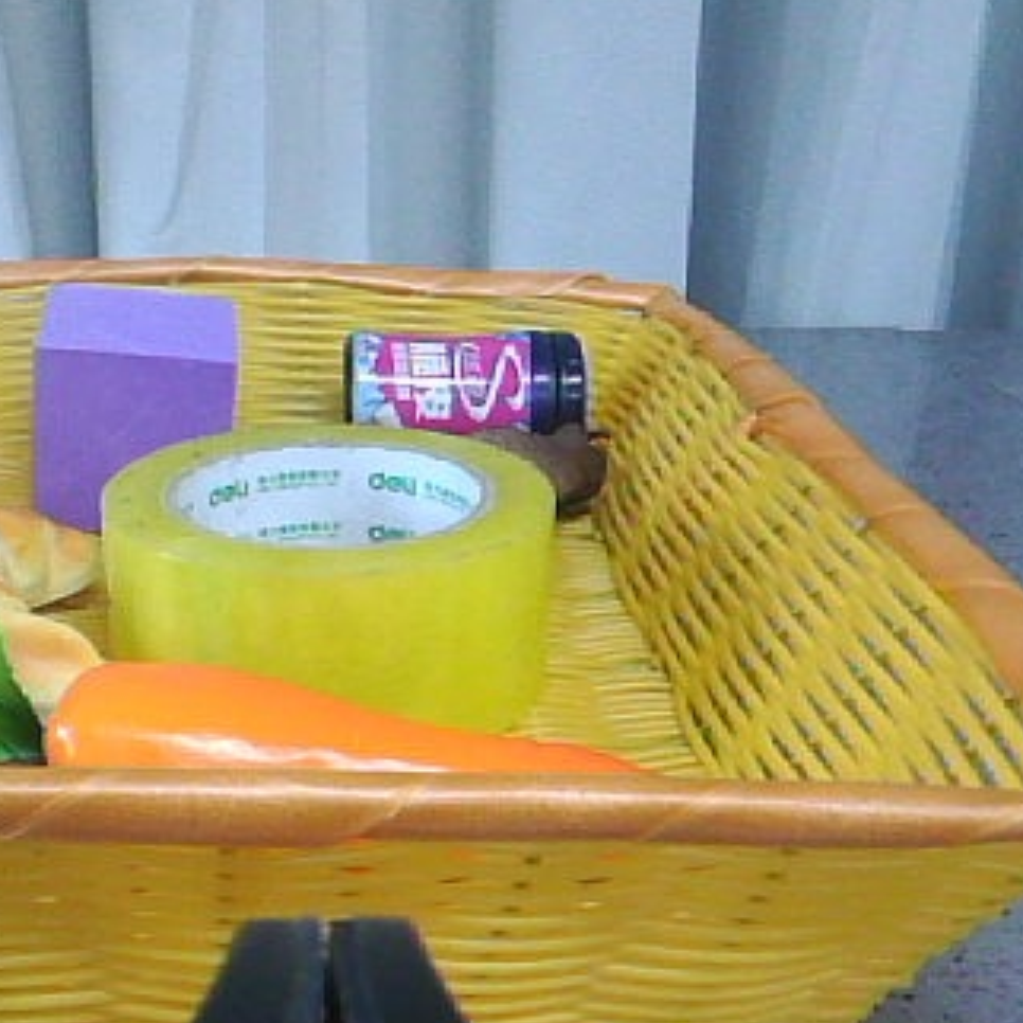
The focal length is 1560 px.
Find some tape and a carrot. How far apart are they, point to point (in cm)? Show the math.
Tape: at (328, 573), depth ≈ 33.1 cm
Carrot: at (335, 732), depth ≈ 30.3 cm
Gap across the image ≈ 3.2 cm
Depth gap = 33.1 - 30.3 = 2.8 cm
Straight-line distance = √(gap across the image² + depth gap²) = √(3.2² + 2.8²) = 4.3 cm
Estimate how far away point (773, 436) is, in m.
0.412
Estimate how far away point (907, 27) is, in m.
0.693
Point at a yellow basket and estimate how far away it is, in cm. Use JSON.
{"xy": [811, 535], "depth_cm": 36.3}
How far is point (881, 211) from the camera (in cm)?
73.4
